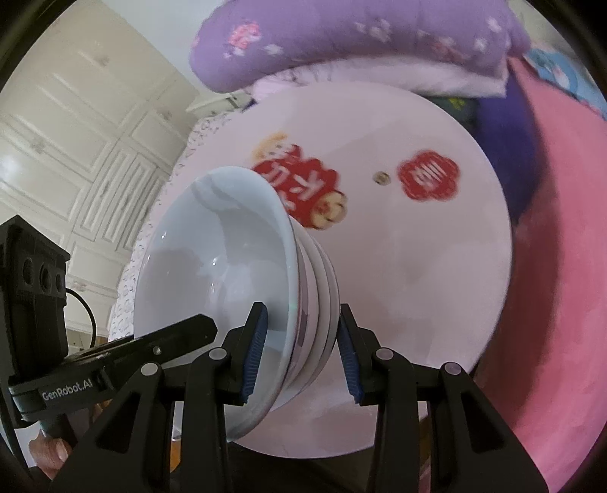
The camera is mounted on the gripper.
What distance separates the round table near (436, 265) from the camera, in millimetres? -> 190 mm
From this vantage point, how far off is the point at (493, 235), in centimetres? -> 16.8 cm
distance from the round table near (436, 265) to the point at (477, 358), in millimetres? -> 98 mm
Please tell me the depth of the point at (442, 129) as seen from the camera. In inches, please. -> 9.0 in
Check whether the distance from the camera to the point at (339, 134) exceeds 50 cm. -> no
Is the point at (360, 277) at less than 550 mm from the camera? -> yes
